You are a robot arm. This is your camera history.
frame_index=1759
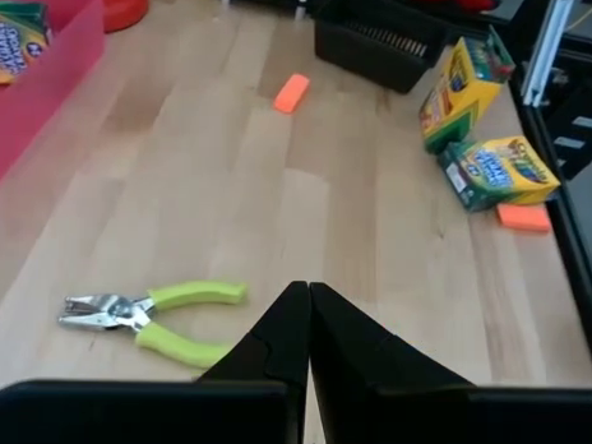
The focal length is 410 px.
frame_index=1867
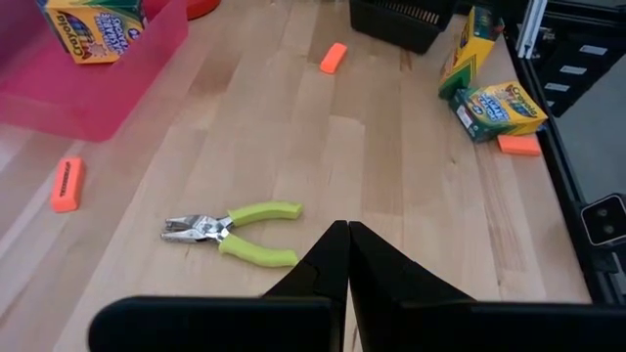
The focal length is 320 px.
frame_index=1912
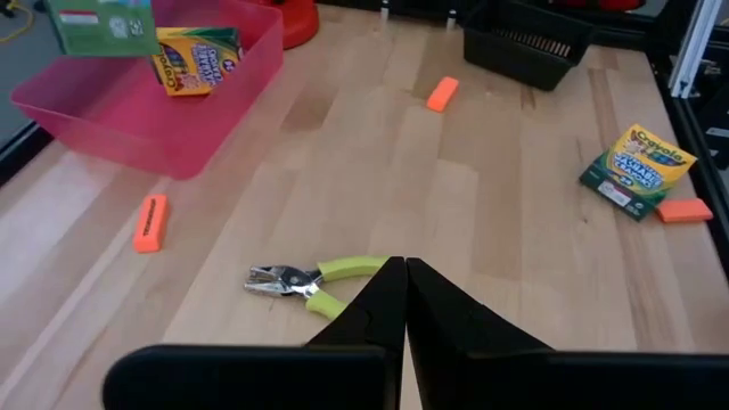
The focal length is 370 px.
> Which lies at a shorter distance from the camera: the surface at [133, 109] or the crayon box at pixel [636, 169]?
the crayon box at pixel [636, 169]
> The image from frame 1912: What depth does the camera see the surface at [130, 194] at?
about 37.5 cm
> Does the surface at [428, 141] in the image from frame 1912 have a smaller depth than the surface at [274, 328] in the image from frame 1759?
no
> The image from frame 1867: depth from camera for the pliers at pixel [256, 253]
about 28.6 cm
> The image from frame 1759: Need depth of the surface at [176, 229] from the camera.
about 35.0 cm
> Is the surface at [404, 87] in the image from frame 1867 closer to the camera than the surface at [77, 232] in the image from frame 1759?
no
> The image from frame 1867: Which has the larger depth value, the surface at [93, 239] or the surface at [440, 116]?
the surface at [440, 116]
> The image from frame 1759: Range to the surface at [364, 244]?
about 37.9 cm
